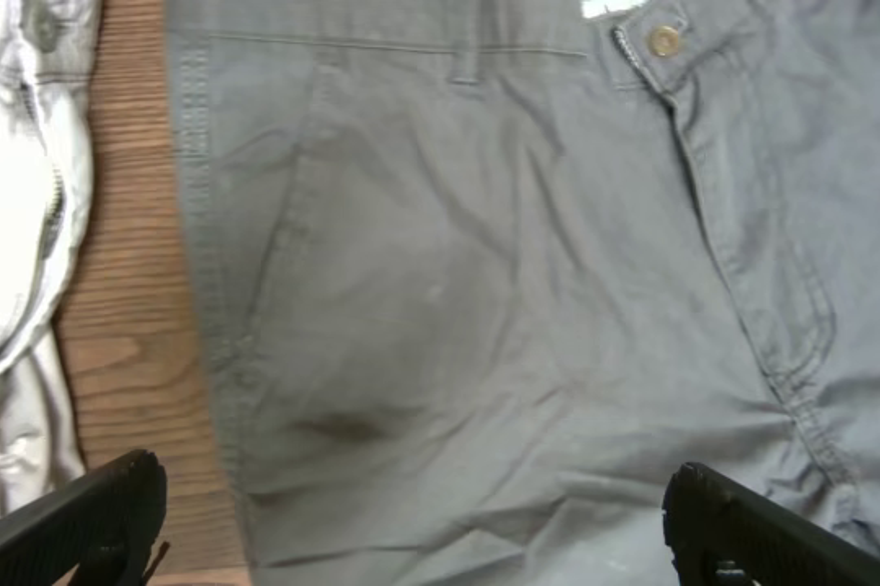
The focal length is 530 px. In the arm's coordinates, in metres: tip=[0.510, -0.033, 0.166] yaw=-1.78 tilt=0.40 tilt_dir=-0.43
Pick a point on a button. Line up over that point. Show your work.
Button: pixel (665, 38)
Where the gripper would land: (385, 338)
Error right in the image ≈ 0.139 m
Error up in the image ≈ 0.152 m
Image right, in the arm's axes = (cos(yaw), sin(yaw)) = (cos(-1.78), sin(-1.78)) = (-0.208, -0.978)
Image up, in the arm's axes = (-sin(yaw), cos(yaw)) = (0.978, -0.208)
Move = error right × image right + error up × image up = 0.139 × (-0.208, -0.978) + 0.152 × (0.978, -0.208) = (0.120, -0.168) m
New position = tip + move = (0.510, -0.033) + (0.120, -0.168) = (0.630, -0.201) m
Distance to move = √(0.120² + (-0.168)²) = 0.206 m
Already lined up (within 0.02 m)? 0.206 ≥ 0.02, so no
